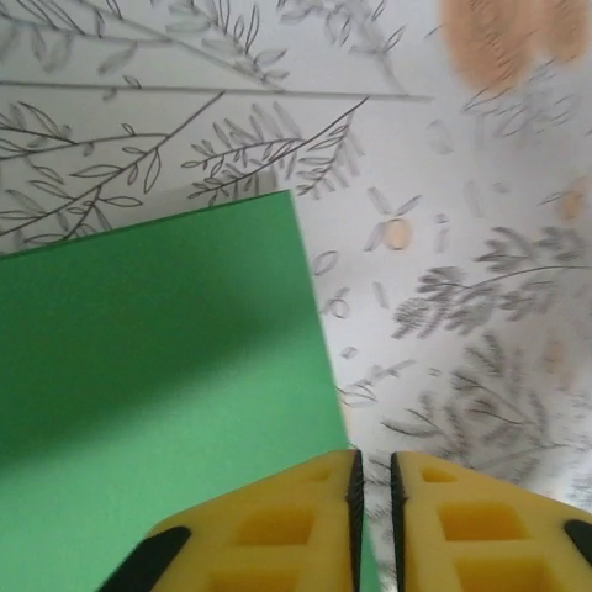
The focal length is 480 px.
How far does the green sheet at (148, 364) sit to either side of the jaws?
Estimate: 0.051 m to the left.
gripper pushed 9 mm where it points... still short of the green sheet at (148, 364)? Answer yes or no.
yes
